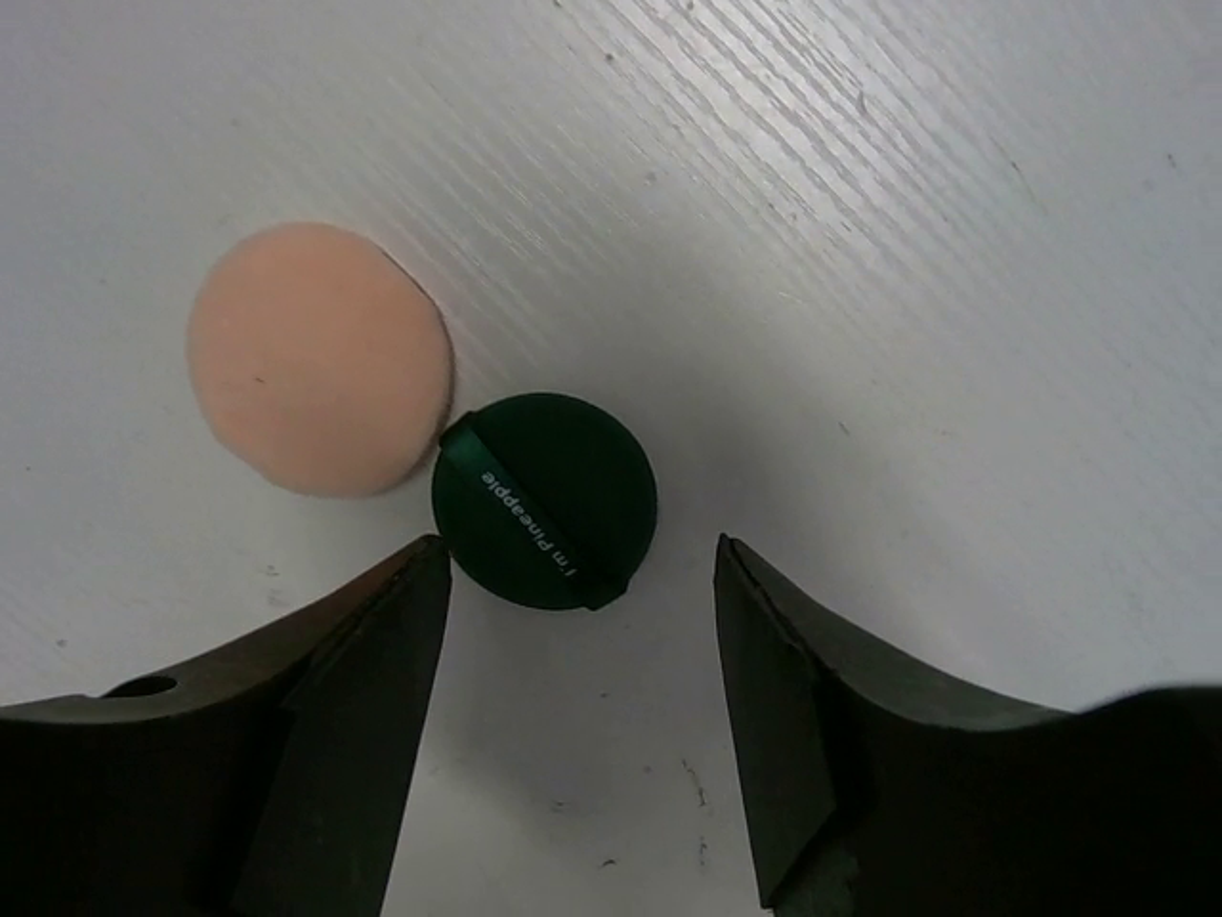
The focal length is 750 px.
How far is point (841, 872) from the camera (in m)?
0.072
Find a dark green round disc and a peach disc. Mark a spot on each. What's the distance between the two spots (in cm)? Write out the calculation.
Dark green round disc: at (547, 499), depth ≈ 16.9 cm
Peach disc: at (319, 358), depth ≈ 16.2 cm
Offset across the image ≈ 5.8 cm
Depth offset = 16.9 - 16.2 = 0.7 cm
Distance = sqrt(offset across the image^2 + depth offset^2) = sqrt(5.8^2 + 0.7^2) = 5.8 cm
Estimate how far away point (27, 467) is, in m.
0.187
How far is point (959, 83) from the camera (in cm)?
13.9
